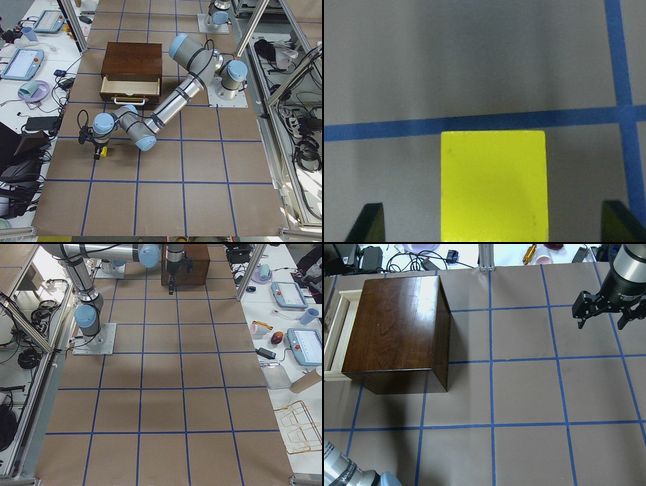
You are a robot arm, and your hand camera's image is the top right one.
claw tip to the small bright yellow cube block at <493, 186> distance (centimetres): 1.1
